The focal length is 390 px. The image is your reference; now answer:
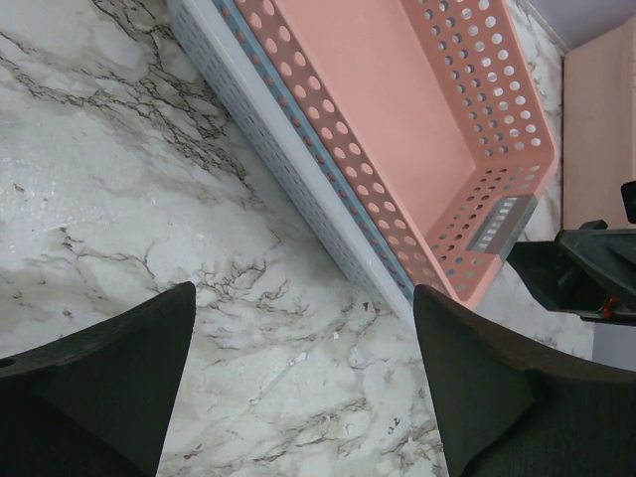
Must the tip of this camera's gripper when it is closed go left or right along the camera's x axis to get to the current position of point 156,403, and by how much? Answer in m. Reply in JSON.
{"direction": "left", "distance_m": 0.042}

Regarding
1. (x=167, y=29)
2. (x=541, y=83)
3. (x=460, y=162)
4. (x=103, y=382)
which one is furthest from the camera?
(x=541, y=83)

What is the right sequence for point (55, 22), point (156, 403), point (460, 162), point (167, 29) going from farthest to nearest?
point (460, 162) → point (167, 29) → point (55, 22) → point (156, 403)

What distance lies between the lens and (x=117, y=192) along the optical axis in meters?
0.265

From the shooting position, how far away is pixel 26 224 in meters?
0.235

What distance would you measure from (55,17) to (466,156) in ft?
1.217

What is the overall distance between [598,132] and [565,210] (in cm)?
12.8

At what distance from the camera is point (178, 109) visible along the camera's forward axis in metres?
0.289

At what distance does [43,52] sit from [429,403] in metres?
0.478

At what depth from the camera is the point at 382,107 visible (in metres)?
0.349

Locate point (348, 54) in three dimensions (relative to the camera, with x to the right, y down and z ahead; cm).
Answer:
(2.3, -15.9, 32.6)

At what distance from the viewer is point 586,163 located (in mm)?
617

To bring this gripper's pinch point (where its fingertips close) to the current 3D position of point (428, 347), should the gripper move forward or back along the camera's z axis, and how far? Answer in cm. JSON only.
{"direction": "back", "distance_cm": 2.1}

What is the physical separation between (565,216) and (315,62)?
2.002ft

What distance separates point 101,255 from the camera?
25.8 centimetres

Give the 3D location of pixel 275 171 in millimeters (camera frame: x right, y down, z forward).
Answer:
(-37, -58, 315)

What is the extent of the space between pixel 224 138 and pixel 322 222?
0.103 metres

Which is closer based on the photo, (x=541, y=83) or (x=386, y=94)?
(x=386, y=94)

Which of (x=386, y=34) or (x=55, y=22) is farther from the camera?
(x=386, y=34)

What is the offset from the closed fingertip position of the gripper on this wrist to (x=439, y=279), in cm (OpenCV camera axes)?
(8.8, 0.6, 11.7)

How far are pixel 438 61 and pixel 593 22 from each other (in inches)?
17.97

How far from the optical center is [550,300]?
1.131 feet

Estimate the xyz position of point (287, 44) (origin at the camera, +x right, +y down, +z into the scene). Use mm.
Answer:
(-18, -108, 209)

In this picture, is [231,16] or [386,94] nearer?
[231,16]

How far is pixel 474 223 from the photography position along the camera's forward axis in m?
0.355

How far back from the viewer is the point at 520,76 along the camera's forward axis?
0.340 metres

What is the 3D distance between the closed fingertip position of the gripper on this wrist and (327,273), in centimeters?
21.9
